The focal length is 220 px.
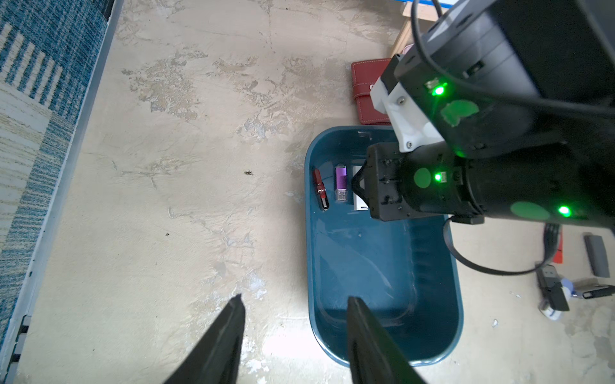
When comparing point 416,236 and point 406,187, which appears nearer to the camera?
point 406,187

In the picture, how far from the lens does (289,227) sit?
0.300m

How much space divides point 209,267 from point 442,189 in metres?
0.273

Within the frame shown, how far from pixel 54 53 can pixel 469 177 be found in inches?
20.86

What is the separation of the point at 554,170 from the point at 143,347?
392mm

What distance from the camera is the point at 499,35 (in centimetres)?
8.1

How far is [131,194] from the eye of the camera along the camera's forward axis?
29.7 centimetres

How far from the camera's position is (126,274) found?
0.901 ft

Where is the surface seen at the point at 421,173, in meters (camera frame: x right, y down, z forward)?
(0.095, -0.010, 0.169)

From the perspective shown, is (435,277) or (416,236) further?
(416,236)

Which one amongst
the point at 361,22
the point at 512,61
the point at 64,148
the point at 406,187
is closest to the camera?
the point at 512,61

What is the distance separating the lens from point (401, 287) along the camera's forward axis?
0.288m

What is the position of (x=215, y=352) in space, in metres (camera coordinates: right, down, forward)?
(-0.026, 0.047, 0.065)

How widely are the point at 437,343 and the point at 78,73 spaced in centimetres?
59.3

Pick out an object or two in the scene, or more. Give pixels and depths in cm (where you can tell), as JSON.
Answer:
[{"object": "red wallet", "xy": [366, 89]}, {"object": "purple drive", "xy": [341, 182], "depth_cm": 31.1}, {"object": "red drive", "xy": [320, 190], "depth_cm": 29.6}]

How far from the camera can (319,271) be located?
285mm

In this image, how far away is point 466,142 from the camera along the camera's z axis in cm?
11.0

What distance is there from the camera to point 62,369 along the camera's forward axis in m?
0.248
